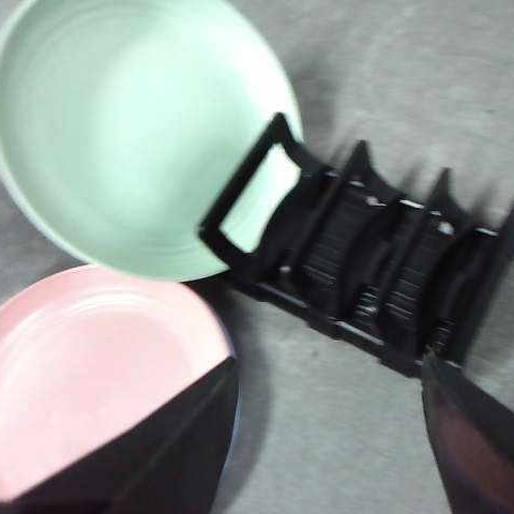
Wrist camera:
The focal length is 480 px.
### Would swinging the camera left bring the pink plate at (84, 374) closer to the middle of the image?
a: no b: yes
b: yes

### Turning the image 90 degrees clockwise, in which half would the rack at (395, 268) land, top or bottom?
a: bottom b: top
a: bottom

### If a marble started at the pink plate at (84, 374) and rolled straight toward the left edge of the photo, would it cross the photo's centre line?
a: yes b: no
b: no

